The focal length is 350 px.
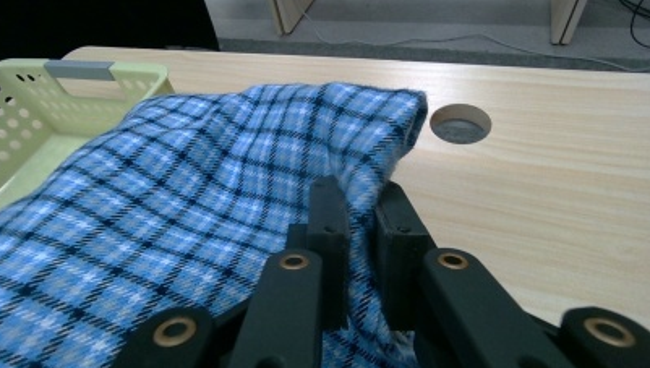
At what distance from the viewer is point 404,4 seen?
1.762 m

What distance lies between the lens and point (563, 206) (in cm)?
24.3

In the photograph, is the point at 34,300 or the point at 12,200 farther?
the point at 12,200

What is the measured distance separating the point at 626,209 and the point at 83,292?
0.978 feet

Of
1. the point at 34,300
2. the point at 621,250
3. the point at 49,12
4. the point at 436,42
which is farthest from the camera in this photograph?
the point at 436,42

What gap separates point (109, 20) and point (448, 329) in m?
1.741

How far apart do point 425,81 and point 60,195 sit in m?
0.317

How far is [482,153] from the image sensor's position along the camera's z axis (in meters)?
0.280

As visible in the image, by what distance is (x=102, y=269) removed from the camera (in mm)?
87

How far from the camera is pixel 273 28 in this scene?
71.20 inches

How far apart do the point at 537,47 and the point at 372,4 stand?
2.690 ft

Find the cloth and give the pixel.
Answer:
[177, 222]

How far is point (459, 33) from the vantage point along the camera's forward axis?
154.6cm

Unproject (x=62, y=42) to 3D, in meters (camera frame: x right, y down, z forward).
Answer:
(-0.956, -0.514, 1.253)

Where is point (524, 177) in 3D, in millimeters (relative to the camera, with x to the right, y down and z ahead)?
(147, -5, 261)

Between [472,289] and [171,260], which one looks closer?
[472,289]

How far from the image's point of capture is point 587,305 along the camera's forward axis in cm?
20.4

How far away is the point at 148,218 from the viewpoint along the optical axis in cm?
9.9
